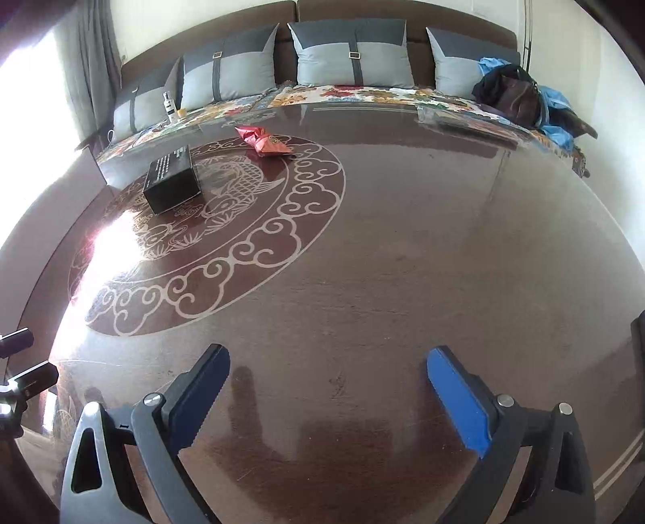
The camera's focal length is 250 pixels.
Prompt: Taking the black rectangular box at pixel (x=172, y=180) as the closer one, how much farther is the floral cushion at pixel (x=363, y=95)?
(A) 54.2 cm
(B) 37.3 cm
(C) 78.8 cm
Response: A

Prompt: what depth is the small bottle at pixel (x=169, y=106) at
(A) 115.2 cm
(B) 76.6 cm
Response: B

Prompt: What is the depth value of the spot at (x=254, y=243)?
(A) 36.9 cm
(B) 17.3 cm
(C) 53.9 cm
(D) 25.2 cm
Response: B

